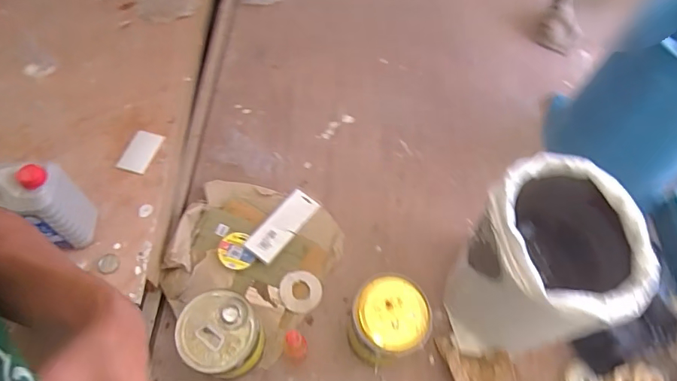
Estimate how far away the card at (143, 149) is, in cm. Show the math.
Edge pixels: (153, 132), (128, 171)
Physical size ≈ 10.7 cm
Apparent size = √((153 − 128)² + (171 − 132)²) = 46 px
Focal length ≈ 450 px
Distance = focal length × physical size / apparent size = 450 × 10.7 / 46 = 104.7 cm
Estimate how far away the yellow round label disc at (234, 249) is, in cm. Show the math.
Edge pixels: (217, 258), (255, 258)
Physical size ≈ 9.6 cm
Apparent size = 255 − 217 = 38 px
Distance = focal length × physical size / apparent size = 450 × 9.6 / 38 = 113.7 cm
